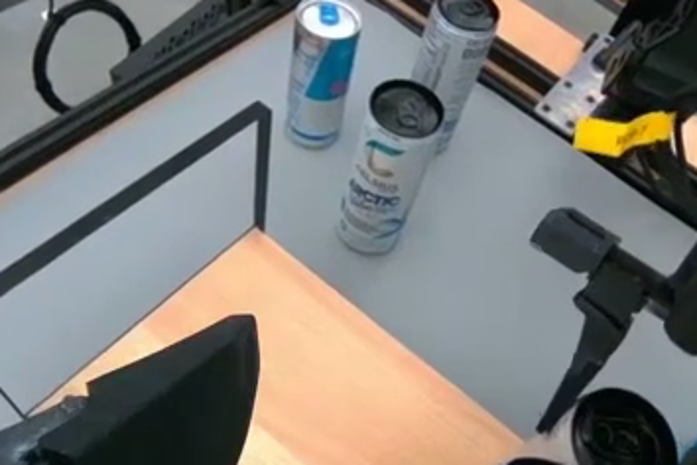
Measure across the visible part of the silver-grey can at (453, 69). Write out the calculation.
True size ≈ 5.4 cm
Opposite edges: (417, 56), (477, 78)
Size in the image = √((477 − 417)² + (78 − 56)²) = 64 px
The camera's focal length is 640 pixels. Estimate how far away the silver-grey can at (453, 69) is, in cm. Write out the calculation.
Depth = focal length × true size / size in the image = 640 × 5.4 / 64 = 54.0 cm
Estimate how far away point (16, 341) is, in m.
0.322
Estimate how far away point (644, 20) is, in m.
1.005
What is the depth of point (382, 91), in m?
0.448
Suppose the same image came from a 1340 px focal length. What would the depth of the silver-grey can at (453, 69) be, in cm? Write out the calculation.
Depth = focal length × true size / size in the image = 1340 × 5.4 / 64 = 113.1 cm
